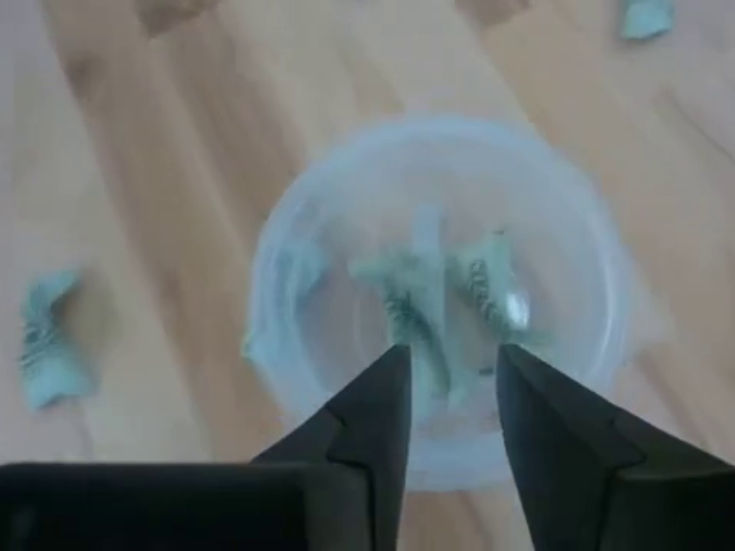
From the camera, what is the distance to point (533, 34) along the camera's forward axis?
21.1 centimetres

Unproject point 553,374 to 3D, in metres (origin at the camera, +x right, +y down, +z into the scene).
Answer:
(0.034, 0.018, 0.087)

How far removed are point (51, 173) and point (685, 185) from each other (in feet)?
0.900

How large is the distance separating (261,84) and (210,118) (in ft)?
0.090

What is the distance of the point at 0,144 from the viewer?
24.8cm

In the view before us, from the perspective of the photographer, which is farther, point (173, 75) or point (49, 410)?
point (173, 75)

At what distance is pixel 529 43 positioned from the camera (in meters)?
0.211

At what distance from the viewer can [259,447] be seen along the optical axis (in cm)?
19.0

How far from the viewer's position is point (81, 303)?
0.219 metres

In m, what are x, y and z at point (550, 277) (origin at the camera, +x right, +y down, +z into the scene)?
(0.070, 0.001, 0.185)

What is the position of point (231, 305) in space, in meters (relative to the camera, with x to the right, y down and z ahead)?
(-0.054, 0.012, 0.206)

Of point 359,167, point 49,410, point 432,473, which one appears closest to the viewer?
point 432,473

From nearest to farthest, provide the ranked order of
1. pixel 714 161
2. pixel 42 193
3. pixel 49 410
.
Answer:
1. pixel 714 161
2. pixel 49 410
3. pixel 42 193

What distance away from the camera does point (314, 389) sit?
0.144 meters

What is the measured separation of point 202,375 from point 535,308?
13.2 cm

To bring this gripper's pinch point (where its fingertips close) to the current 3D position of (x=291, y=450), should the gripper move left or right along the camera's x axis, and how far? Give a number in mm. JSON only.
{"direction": "left", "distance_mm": 29}

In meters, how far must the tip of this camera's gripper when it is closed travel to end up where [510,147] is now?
0.071

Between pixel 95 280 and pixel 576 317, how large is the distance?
0.198 metres

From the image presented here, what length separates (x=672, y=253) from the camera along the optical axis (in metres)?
0.179

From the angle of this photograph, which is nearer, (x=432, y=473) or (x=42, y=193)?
(x=432, y=473)

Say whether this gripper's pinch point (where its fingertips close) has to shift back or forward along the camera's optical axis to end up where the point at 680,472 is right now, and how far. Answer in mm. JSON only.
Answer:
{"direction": "back", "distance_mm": 55}

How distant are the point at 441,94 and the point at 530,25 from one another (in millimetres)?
51

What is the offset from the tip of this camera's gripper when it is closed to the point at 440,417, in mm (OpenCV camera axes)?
(7, 33, 72)

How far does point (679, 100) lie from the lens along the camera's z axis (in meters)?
0.192

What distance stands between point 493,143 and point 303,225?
0.207 ft

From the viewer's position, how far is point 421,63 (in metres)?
0.218

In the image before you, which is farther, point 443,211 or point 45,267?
point 45,267
